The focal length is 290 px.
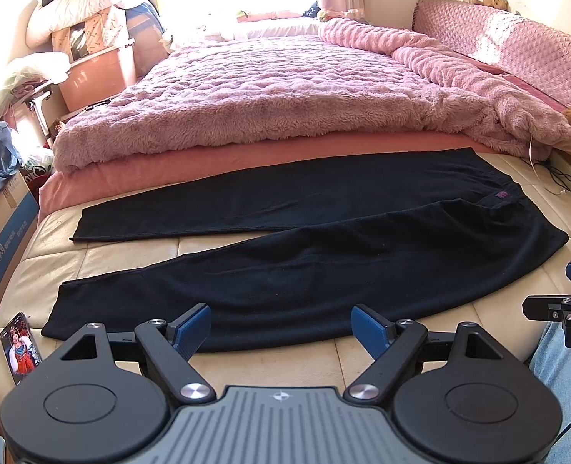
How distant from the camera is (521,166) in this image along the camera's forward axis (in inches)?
22.47

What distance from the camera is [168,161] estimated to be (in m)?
0.576

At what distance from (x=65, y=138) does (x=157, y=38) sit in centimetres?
167.4

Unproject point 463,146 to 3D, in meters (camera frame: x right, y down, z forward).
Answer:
(0.472, -0.230, 0.636)

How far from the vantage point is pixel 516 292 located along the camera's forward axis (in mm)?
329

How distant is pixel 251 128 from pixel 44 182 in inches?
51.17

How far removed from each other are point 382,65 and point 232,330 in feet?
4.224

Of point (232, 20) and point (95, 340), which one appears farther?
point (232, 20)

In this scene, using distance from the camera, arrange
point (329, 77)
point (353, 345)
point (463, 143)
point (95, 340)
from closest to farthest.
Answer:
point (95, 340) < point (353, 345) < point (463, 143) < point (329, 77)

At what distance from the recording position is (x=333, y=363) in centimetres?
29.3

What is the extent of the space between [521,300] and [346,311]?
11.24 inches

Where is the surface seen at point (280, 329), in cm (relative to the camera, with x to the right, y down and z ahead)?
(-0.6, 11.5, 32.5)

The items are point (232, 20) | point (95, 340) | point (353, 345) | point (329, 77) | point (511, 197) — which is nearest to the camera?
point (95, 340)

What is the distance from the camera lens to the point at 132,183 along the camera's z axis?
0.558 metres

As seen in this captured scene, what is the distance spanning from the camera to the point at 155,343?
78mm

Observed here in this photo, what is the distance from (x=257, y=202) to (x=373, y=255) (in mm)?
216

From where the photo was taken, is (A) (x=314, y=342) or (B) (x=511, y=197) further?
(B) (x=511, y=197)

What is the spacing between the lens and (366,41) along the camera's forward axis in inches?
53.89

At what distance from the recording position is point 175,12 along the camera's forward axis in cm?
168.3

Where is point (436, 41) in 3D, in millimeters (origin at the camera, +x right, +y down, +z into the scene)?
(769, -970, 1072)

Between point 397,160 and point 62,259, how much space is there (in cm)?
70.1

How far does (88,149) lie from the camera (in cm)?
53.2

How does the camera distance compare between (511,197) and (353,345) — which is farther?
(511,197)
